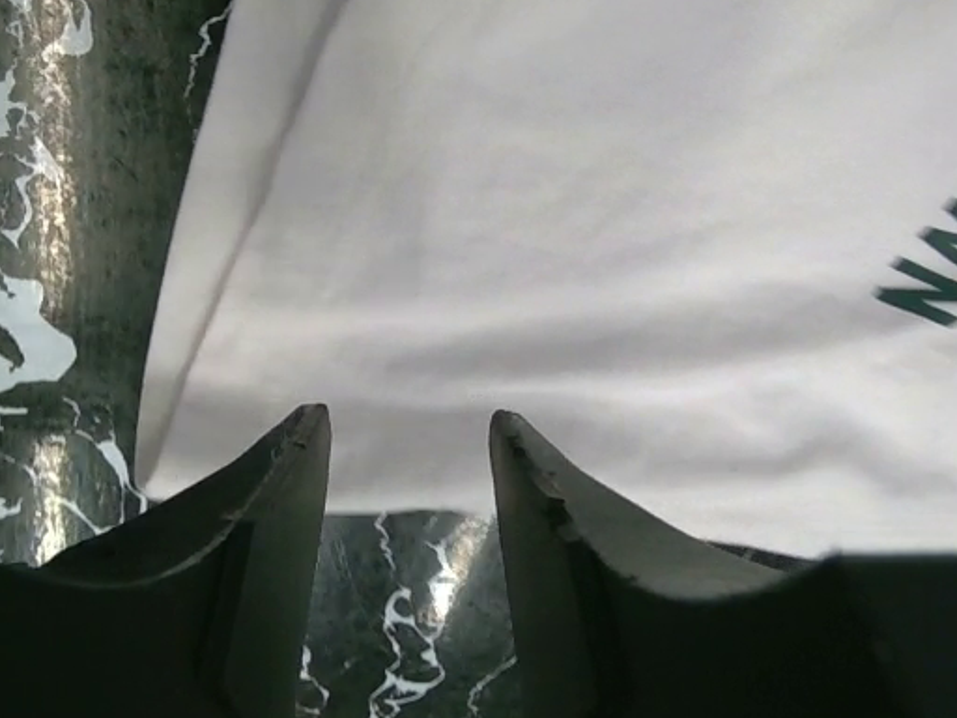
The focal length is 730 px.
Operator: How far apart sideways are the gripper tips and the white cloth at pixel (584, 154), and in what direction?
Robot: Right 4.2 centimeters
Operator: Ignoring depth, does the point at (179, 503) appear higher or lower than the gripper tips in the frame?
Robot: Lower
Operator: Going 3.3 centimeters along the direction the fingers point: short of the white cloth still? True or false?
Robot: True
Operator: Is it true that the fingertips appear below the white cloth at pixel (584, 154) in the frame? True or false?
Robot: True
